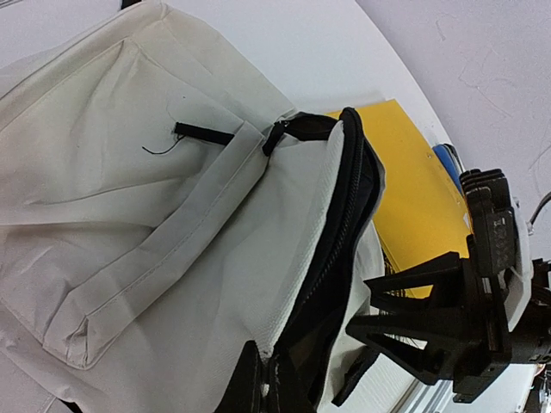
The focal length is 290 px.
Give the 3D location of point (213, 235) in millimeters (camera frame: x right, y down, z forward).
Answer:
(-40, 25, 214)

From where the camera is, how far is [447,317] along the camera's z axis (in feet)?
0.460

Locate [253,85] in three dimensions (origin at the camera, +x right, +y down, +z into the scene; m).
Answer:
(-0.015, -0.122, 0.293)

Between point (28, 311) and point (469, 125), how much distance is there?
0.747 meters

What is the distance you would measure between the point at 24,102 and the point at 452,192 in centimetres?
53.3

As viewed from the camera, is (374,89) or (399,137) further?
(374,89)

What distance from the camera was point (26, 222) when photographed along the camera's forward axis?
150 mm

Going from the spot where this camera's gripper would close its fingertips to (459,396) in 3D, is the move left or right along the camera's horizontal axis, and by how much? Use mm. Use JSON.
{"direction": "right", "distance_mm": 125}

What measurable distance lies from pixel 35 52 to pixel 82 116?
0.307ft

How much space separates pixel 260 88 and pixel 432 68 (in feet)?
1.520

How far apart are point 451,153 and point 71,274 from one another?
57.2 cm

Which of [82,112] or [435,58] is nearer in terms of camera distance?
[82,112]

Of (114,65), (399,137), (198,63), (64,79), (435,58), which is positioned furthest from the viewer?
(435,58)

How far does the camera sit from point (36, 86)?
17.3 centimetres

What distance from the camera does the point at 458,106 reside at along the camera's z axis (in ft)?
1.711

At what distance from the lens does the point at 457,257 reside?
176mm

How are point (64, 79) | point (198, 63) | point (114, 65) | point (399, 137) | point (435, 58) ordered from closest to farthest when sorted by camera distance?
point (64, 79), point (114, 65), point (198, 63), point (399, 137), point (435, 58)

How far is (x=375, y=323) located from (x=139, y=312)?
0.515ft

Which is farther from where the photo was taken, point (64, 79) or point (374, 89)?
point (374, 89)

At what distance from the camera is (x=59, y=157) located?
0.574ft

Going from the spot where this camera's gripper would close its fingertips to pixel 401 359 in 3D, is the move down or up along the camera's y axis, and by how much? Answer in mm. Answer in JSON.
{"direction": "down", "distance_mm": 53}

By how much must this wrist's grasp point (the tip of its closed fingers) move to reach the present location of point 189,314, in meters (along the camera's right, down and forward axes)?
(-0.056, 0.028, 0.099)

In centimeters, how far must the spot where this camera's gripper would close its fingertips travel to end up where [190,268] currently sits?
12.6

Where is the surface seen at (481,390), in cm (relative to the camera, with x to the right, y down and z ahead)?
(13.2, 11.7, 12.1)

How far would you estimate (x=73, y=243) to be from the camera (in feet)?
0.558

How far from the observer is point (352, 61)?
0.447 m

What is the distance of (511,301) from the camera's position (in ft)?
0.431
